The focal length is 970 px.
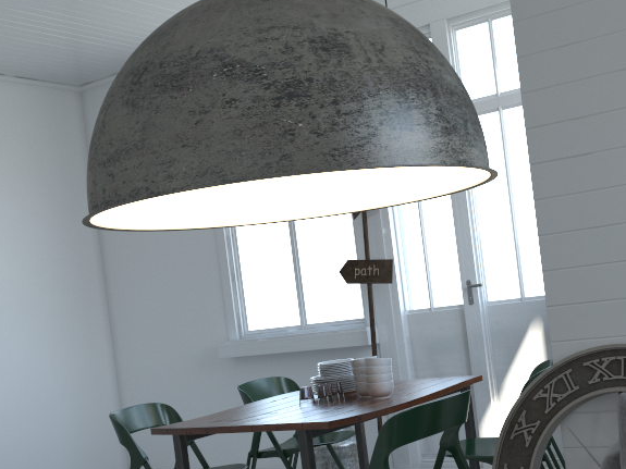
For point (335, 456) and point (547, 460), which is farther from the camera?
point (335, 456)

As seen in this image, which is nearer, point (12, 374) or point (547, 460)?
point (547, 460)

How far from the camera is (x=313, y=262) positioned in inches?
301

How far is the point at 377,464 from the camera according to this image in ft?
12.4

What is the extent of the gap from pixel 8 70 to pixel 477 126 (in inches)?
298

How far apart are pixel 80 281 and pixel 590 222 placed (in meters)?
5.85

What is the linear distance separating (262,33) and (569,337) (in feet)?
9.81

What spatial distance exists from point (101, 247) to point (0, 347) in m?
1.42

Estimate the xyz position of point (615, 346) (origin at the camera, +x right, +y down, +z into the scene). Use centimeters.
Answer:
(119, 44, 371)

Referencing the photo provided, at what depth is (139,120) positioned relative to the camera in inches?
48.0

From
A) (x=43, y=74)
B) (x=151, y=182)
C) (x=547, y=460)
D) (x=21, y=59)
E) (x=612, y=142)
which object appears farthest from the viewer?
(x=43, y=74)

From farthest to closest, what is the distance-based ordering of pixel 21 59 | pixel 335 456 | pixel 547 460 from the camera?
pixel 21 59, pixel 335 456, pixel 547 460

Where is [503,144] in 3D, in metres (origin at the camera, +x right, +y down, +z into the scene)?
(1.31, -0.62, 6.66)

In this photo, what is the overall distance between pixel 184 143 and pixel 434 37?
595 cm

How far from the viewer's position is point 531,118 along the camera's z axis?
13.1 ft

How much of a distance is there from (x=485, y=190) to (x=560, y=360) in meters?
3.02

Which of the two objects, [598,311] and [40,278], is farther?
[40,278]

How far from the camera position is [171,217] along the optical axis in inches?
64.2

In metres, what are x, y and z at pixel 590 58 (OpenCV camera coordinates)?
(1.10, -0.70, 3.85)

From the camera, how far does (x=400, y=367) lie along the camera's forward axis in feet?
23.3

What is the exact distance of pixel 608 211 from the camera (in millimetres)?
3802

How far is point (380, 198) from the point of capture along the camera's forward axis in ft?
5.51

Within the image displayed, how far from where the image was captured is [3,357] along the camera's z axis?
26.2 feet
